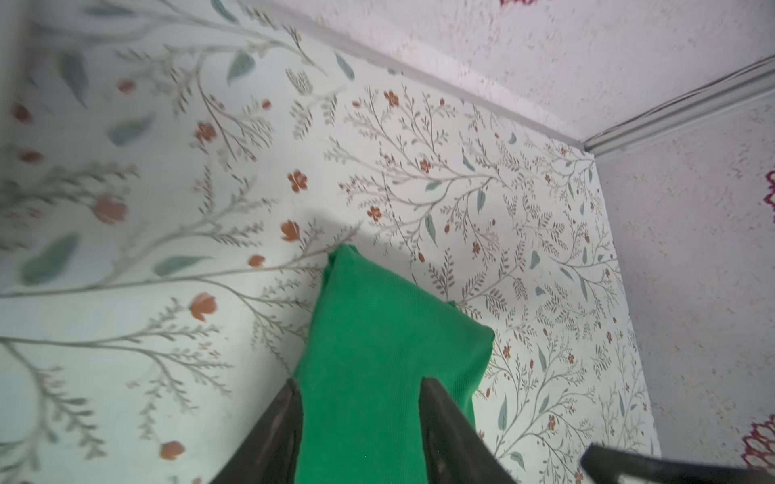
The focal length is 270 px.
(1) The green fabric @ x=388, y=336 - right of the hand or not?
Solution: Yes
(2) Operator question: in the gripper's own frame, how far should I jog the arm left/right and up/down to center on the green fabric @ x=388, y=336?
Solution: Shift 18 millimeters to the right and 53 millimeters down.
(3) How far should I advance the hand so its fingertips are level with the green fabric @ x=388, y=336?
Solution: The green fabric @ x=388, y=336 is 79 millimeters ahead.
